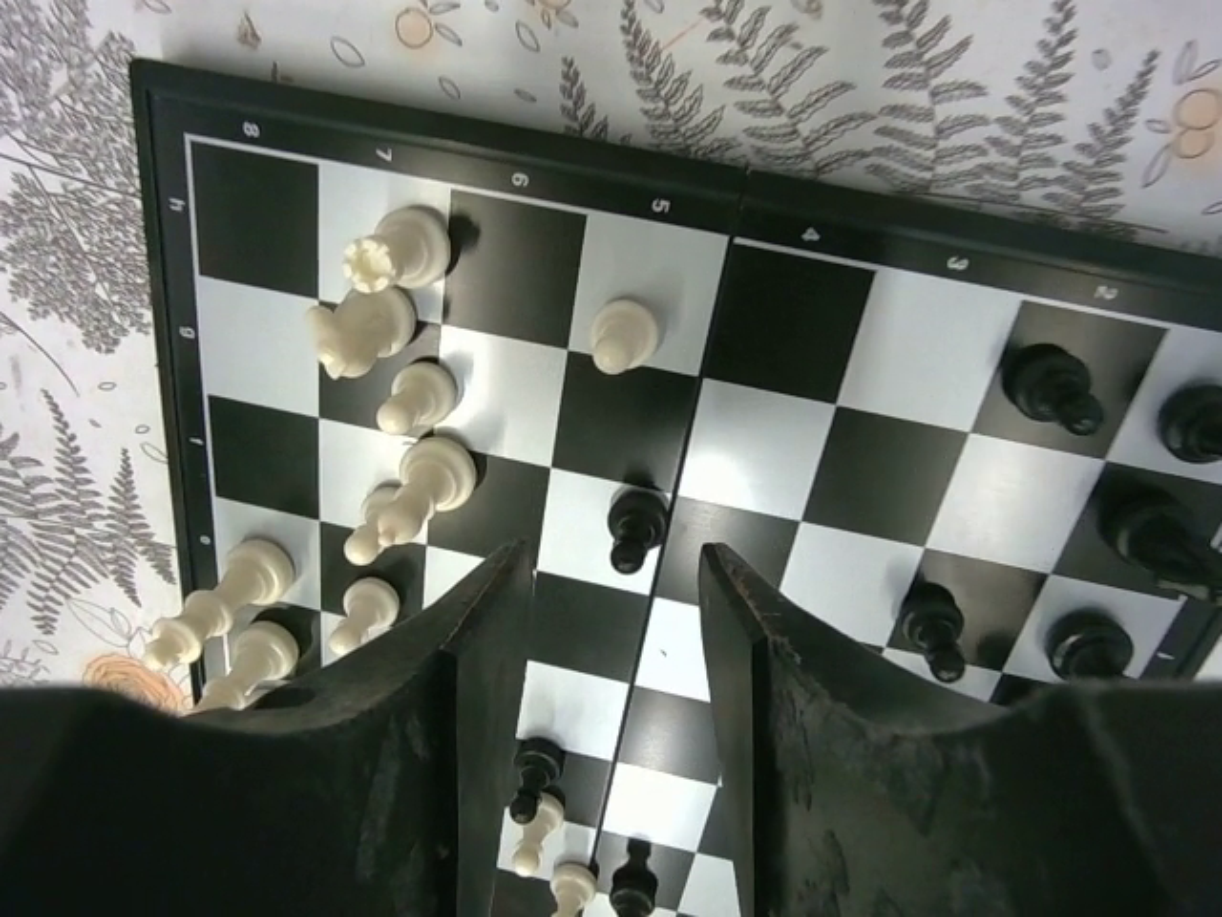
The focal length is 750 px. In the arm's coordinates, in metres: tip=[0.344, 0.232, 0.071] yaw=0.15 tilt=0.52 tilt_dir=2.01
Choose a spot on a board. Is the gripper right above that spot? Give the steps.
Board: pixel (821, 421)
Spot straight below the gripper: (640, 480)
Offset right in the picture ≈ 0.043 m
Offset up in the picture ≈ 0.017 m
Picture right, in the arm's axes = (cos(yaw), sin(yaw)) = (cos(0.15), sin(0.15)) = (0.989, 0.149)
Picture up, in the arm's axes = (-sin(yaw), cos(yaw)) = (-0.149, 0.989)
Move = offset right × picture right + offset up × picture up = 0.043 × (0.989, 0.149) + 0.017 × (-0.149, 0.989) = (0.040, 0.023) m
New position = tip + move = (0.344, 0.232) + (0.040, 0.023) = (0.384, 0.255) m
Distance to move = √(0.040² + 0.023²) = 0.046 m
Lined up (within 0.02 m)? 0.046 ≥ 0.02, so no
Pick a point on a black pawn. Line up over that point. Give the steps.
Black pawn: pixel (1045, 381)
Spot straight below the gripper: (640, 480)
Offset right in the picture ≈ 0.088 m
Offset up in the picture ≈ 0.030 m
Picture right, in the arm's axes = (cos(yaw), sin(yaw)) = (cos(0.15), sin(0.15)) = (0.989, 0.149)
Picture up, in the arm's axes = (-sin(yaw), cos(yaw)) = (-0.149, 0.989)
Move = offset right × picture right + offset up × picture up = 0.088 × (0.989, 0.149) + 0.030 × (-0.149, 0.989) = (0.083, 0.043) m
New position = tip + move = (0.344, 0.232) + (0.083, 0.043) = (0.427, 0.275) m
Distance to move = √(0.083² + 0.043²) = 0.093 m
Lined up before the move (within 0.02 m)? 0.093 ≥ 0.02, so no
